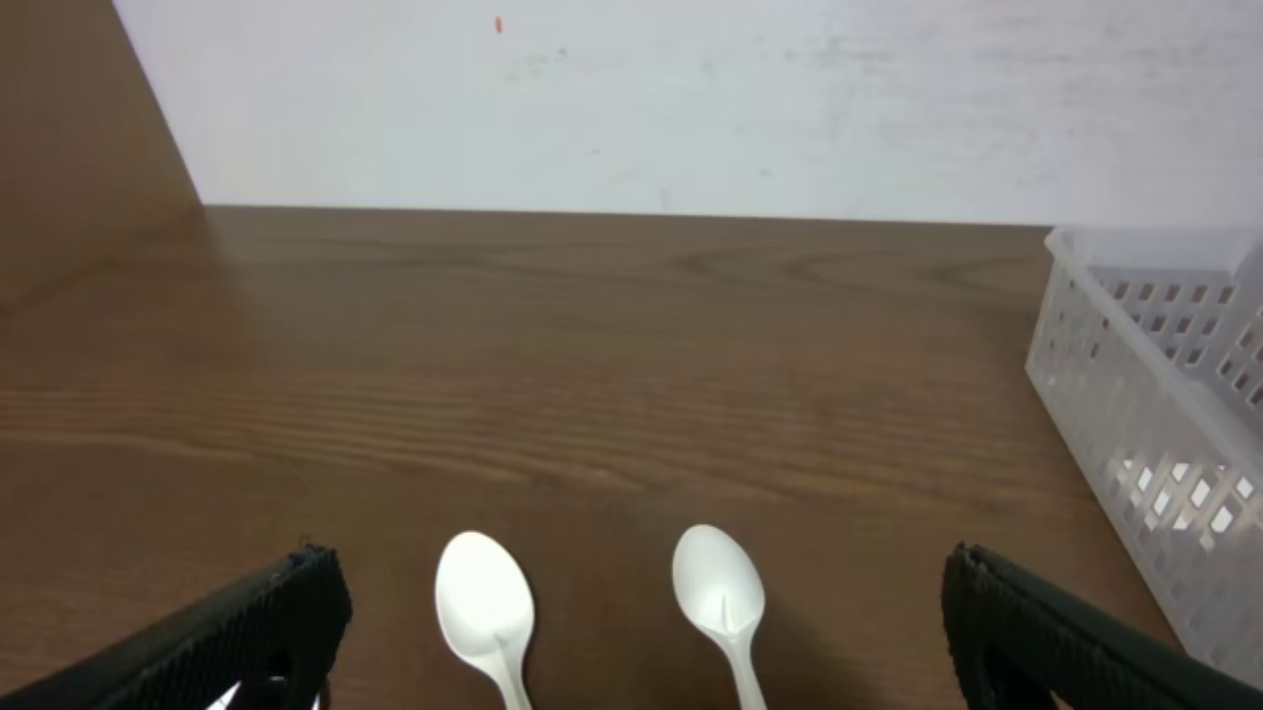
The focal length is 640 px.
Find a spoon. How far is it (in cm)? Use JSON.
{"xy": [484, 602], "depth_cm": 26.6}
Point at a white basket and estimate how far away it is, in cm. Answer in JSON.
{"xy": [1147, 348], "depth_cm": 26.7}
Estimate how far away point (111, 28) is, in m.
0.563
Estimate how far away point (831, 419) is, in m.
0.367
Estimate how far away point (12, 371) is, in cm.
42.7
